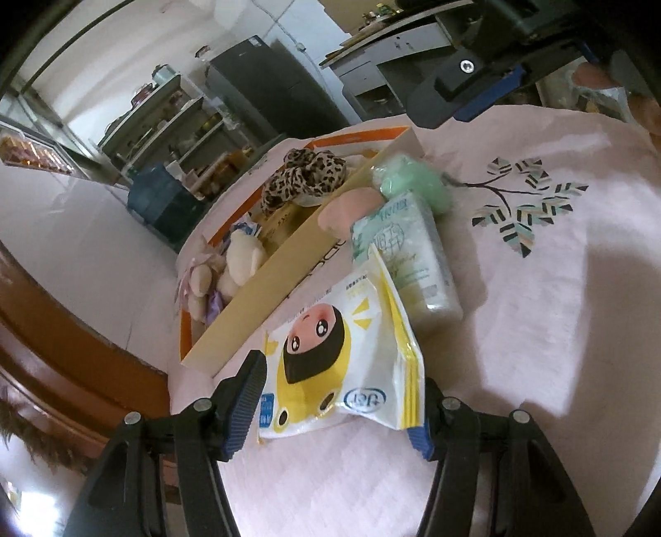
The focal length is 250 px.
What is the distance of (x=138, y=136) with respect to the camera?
159.1 centimetres

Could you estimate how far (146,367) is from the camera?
25.8 centimetres

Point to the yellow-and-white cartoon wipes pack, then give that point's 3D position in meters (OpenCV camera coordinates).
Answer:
(339,355), at (0.005, 0.029, 0.105)

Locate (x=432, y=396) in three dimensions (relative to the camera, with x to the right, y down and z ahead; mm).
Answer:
(38, 39, 79)

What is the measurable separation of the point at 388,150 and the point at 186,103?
8.216ft

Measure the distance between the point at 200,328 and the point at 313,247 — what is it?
167 millimetres

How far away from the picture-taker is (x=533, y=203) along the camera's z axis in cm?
11.0

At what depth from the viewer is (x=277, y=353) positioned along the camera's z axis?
0.493 ft

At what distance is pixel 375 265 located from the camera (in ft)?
0.373

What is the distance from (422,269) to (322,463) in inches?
4.05

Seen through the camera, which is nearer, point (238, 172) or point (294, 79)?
point (238, 172)

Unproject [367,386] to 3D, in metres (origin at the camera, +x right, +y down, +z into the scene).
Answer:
(0.014, 0.035, 0.084)

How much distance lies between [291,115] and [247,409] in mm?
2477

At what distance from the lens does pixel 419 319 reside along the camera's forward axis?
0.097 meters

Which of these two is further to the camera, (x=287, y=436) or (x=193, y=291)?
(x=193, y=291)

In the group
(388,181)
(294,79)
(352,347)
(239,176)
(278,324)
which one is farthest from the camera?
(294,79)

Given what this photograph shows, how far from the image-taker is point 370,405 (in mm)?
79

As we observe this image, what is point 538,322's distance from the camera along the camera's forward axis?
8.1 cm
